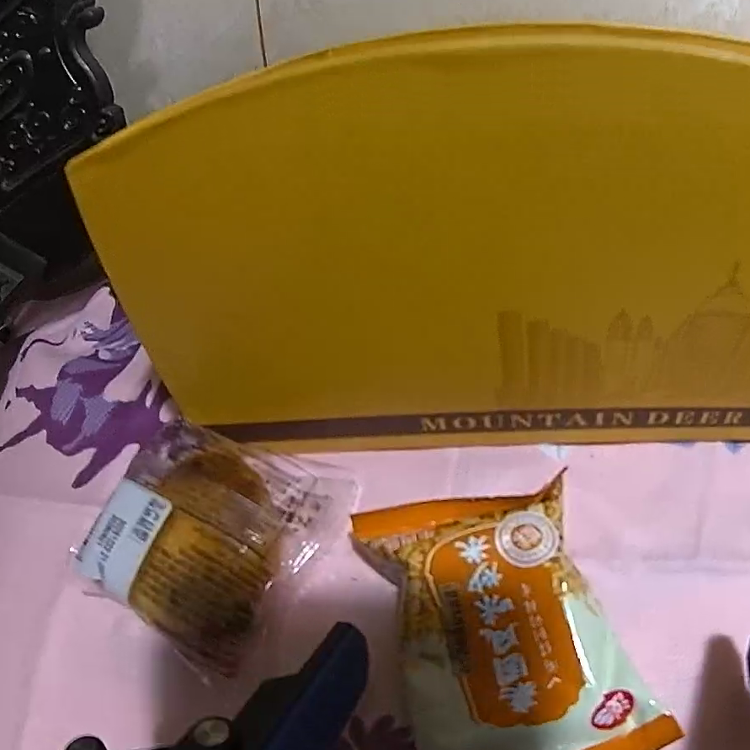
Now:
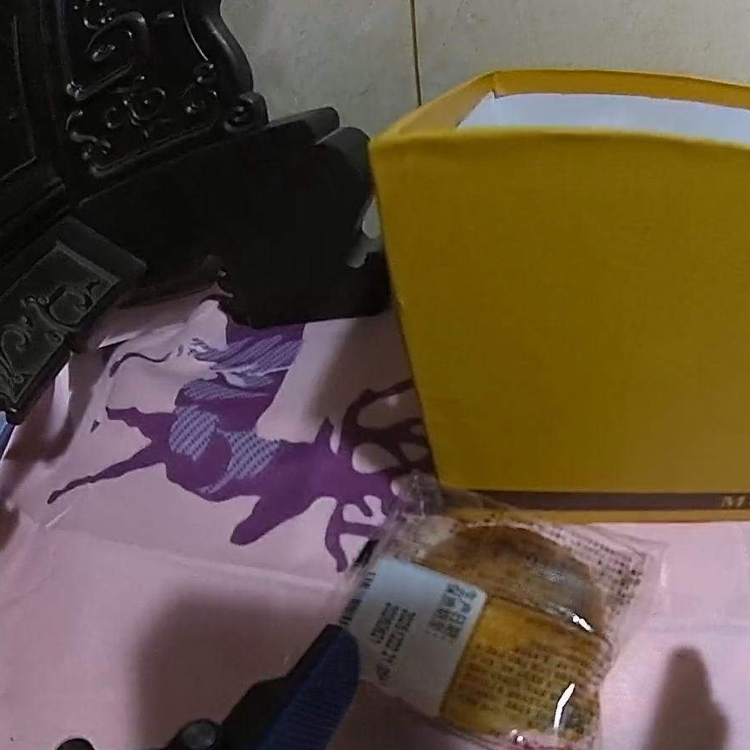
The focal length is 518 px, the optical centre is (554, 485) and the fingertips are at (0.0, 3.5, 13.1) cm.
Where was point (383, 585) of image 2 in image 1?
[115, 501]
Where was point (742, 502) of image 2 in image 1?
[445, 424]
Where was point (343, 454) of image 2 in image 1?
[154, 408]
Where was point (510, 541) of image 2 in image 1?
[200, 463]
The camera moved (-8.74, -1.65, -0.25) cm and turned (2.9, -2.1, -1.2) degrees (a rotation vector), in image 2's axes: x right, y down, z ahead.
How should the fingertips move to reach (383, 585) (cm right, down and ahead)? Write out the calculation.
Same point in image 1: (115, 501)
Lens distortion: too large to triangulate
Estimated depth ≈ 12.2 cm
Right of the camera ≈ -4.3 cm
Down from the camera ≈ 2.5 cm
From the fingertips = (right, down, depth) - fingertips = (-4.3, 2.5, 12.2) - (0.0, 3.5, 13.1) = (-4.3, -1.0, -0.9) cm
Between the fingers? maybe
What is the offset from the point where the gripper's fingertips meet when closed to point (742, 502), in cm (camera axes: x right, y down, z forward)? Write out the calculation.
Same point in image 1: (445, 424)
Lens distortion: small
Corrected for the turn = (445, 424) rotated by (-2.9, 2.1, 1.2) degrees = (466, 449)
Parallax in x = 466 - 742 = -276 px
Pixels from centre = 466 - 554 = -88 px
Depth = (focal length × move right - pixels from centre × move ahead) / parallax = (518 × (-8.74) - (-88) × (-0.25)) / (-276) = (-4527.32 - 22) / (-276) = -4549.32 / (-276) = 16.5 cm
Right of the camera ≈ 6.3 cm
Down from the camera ≈ 0.6 cm
From the fingertips = (right, down, depth) - fingertips = (6.3, 0.6, 16.5) - (0.0, 3.5, 13.1) = (6.3, -2.9, 3.4) cm
Between the fingers? no
